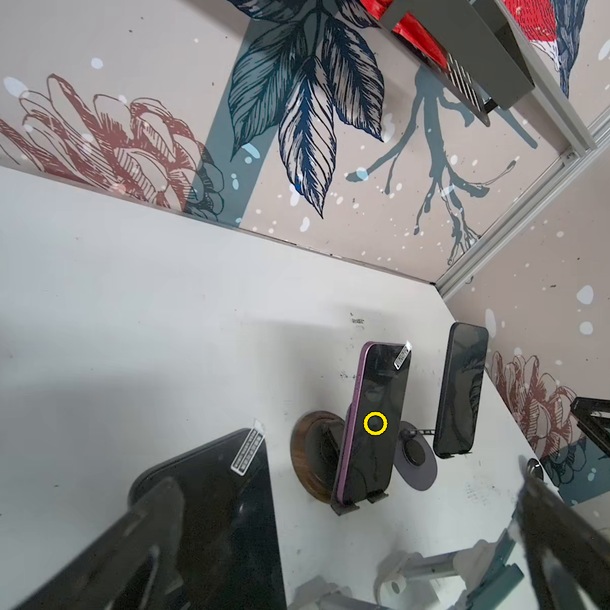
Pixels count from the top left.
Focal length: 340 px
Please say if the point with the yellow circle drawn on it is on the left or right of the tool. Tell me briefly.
Right, no doubt.

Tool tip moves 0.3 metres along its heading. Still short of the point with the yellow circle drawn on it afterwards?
Nope

